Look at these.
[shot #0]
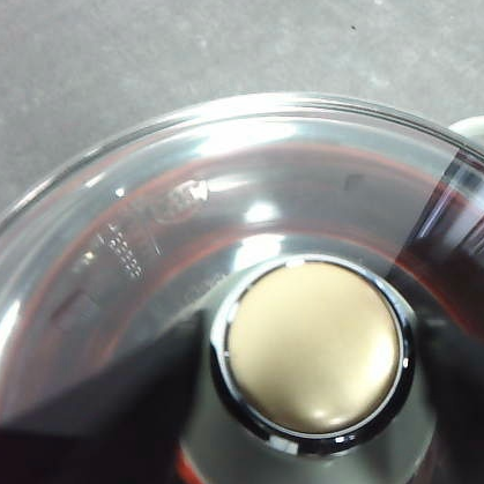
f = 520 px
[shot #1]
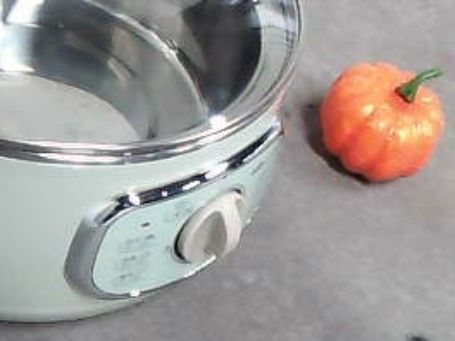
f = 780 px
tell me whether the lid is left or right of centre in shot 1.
left
